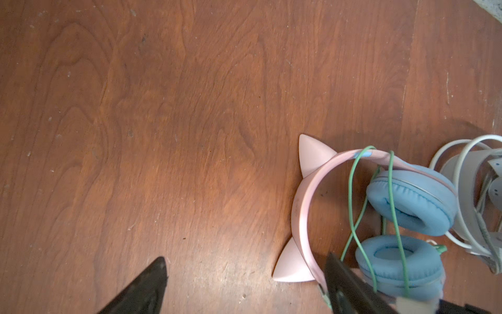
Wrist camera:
Query: If a visual-servo error is the cat ear seen at column 316, row 153's pixel position minus the cat-ear headphones seen at column 421, row 195's, does the x part of that error point left or right?
Result: left
Query: If the picture were reflected across its vertical centre line, is the cat-ear headphones seen at column 421, row 195 then to the right or left of the cat ear seen at column 316, row 153?
Result: left
